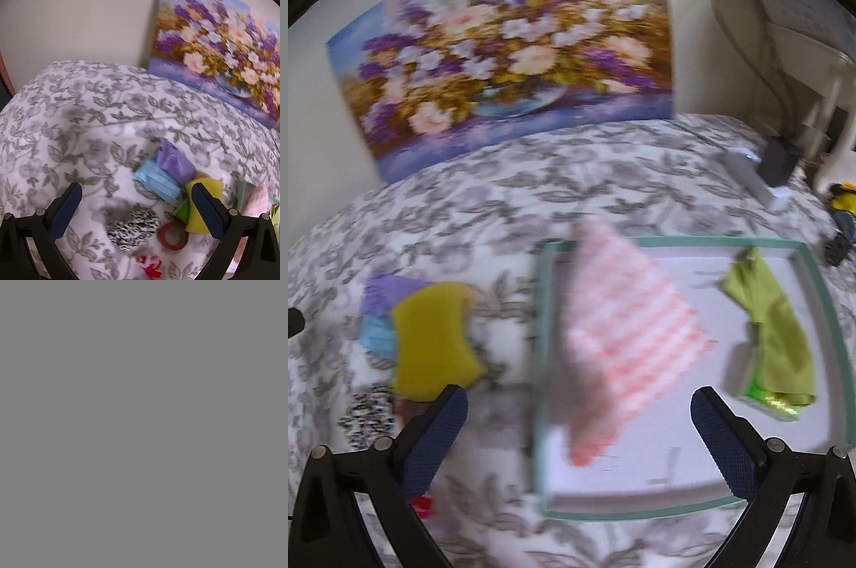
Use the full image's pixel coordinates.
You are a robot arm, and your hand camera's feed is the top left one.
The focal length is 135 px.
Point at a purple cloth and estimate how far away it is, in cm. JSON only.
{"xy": [174, 161], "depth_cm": 23.0}
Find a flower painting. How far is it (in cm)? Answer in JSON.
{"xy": [224, 54], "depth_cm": 28.0}
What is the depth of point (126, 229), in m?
0.174
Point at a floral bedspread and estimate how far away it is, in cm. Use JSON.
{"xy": [59, 117], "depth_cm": 31.5}
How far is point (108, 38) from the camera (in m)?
0.405
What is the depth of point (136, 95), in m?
0.370
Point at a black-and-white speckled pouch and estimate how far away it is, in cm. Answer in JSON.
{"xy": [134, 229], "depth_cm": 17.1}
